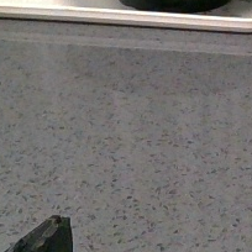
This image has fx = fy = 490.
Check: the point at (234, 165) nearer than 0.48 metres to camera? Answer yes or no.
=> yes
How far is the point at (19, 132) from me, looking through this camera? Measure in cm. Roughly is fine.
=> about 29 centimetres
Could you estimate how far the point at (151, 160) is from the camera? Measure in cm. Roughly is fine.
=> about 25 centimetres
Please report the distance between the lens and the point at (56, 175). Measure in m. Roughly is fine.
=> about 0.25 metres
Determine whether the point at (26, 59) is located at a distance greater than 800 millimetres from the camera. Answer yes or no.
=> no
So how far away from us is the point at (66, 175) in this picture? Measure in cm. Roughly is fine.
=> about 25 centimetres
